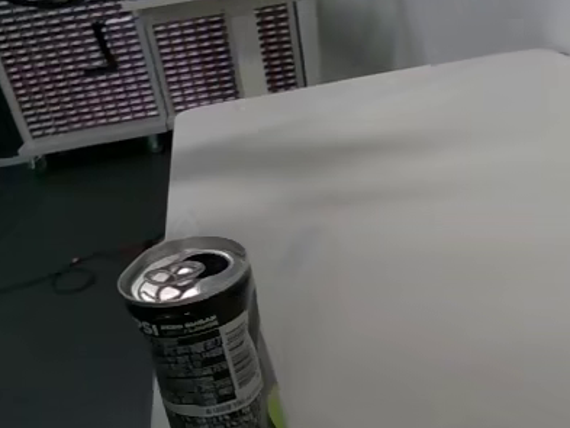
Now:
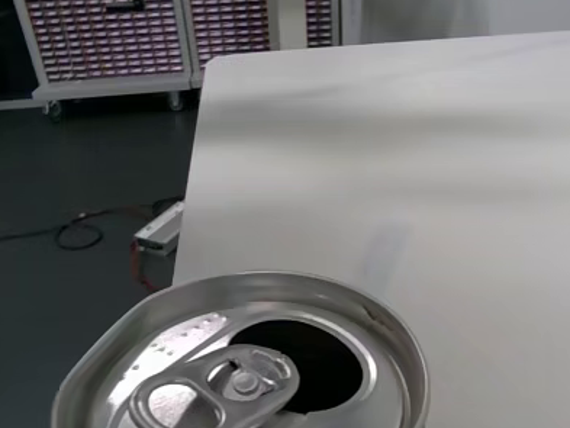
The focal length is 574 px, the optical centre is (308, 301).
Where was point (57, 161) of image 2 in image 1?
[47, 212]
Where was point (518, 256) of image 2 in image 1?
[392, 236]
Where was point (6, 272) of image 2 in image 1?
[11, 318]
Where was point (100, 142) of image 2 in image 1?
[87, 190]
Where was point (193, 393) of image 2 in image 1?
[167, 275]
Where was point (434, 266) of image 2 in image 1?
[335, 249]
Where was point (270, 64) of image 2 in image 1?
[227, 113]
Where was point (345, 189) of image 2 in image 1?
[280, 205]
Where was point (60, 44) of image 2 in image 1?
[40, 102]
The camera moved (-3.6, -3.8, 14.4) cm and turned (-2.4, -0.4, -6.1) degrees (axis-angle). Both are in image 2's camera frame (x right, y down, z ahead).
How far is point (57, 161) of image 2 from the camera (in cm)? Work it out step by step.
In image 1: (47, 212)
Lens distortion: small
Corrected for the turn = (47, 212) rotated by (2.4, 0.4, 6.1) degrees = (62, 160)
Parallax in x = 62 − 57 = 5 px, too small to triangulate
Estimated depth ≈ 267.8 cm
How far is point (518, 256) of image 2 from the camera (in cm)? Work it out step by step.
In image 1: (392, 236)
Lens distortion: small
Corrected for the turn = (392, 236) rotated by (2.4, 0.4, 6.1) degrees = (404, 221)
Parallax in x = 404 − 518 = -114 px
Pixels from centre = 404 − 308 = 96 px
Depth = (focal length × move right − pixels from centre × move ahead) ÷ parallax = (574 × (-3.6) − 96 × 14.4) ÷ (-114) = (-2066.4 − 1382.4) ÷ (-114) = -3448.8 ÷ (-114) = 30.3 cm
